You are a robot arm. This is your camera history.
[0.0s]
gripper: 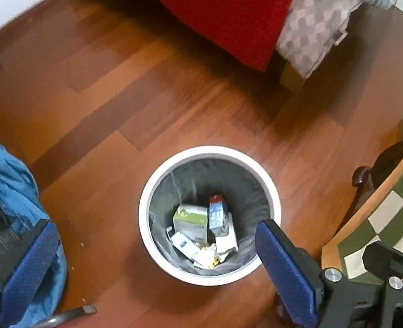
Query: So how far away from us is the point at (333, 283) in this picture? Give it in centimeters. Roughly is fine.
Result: 7
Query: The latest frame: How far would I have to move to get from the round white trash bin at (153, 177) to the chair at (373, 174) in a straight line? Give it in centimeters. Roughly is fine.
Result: 71
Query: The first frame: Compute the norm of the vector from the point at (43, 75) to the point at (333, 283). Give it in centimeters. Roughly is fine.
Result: 120
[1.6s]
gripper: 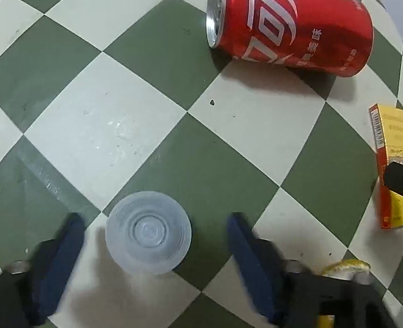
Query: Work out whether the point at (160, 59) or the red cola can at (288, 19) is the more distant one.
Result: point at (160, 59)
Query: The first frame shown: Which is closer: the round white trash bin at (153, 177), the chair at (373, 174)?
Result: round white trash bin
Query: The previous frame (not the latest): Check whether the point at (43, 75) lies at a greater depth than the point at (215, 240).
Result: Yes.
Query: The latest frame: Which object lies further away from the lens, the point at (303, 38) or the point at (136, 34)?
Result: point at (136, 34)
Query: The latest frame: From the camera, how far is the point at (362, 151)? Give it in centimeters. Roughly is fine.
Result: 20
